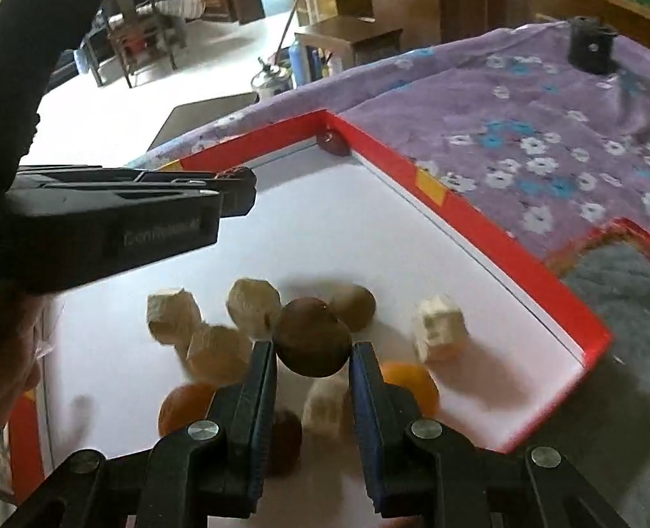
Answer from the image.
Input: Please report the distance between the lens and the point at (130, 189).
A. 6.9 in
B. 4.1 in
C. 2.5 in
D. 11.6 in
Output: B
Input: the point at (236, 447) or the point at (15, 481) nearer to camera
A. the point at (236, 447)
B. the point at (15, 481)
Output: A
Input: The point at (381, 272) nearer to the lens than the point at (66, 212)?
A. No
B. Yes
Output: A
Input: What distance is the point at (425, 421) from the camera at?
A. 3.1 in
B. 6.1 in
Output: A
